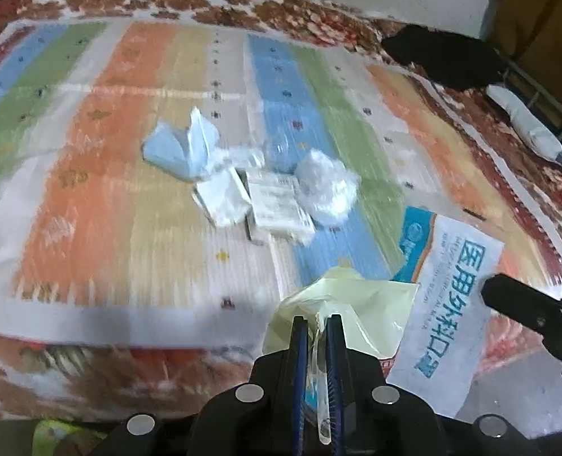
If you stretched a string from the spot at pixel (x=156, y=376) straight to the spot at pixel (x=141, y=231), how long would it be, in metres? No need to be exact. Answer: about 0.16 m
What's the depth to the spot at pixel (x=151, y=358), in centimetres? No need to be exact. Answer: about 29 cm
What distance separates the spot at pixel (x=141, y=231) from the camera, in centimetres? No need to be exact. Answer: about 36 cm
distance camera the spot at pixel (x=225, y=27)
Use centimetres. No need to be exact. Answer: about 86 cm
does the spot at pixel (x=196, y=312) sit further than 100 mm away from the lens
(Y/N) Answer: Y
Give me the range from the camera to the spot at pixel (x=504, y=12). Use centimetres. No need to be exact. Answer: about 104 cm
